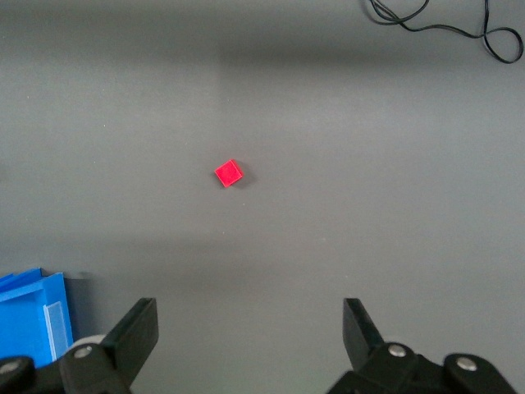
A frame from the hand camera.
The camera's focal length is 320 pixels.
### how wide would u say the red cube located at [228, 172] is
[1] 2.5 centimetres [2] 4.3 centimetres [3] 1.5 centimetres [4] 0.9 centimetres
2

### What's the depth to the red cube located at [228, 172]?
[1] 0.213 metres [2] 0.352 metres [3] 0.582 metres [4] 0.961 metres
3

